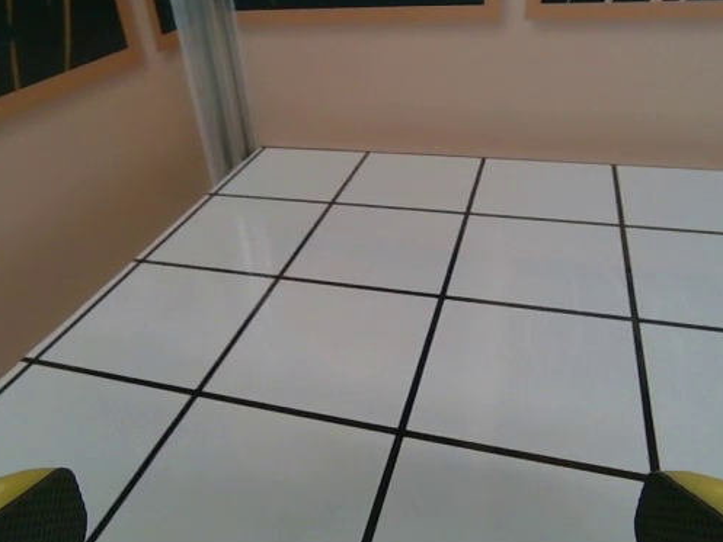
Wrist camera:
Which one is less deep in the scene, pixel (205, 100) or pixel (287, 298)?
pixel (287, 298)
I want to know how far pixel (642, 164) is from the camera. Use centimetres. Digits only.
46.7
Camera-wise, pixel (77, 512) or pixel (397, 413), which is closer?
pixel (77, 512)
Depth check: is pixel (416, 337) in front of pixel (99, 515) from the camera's point of view?
No
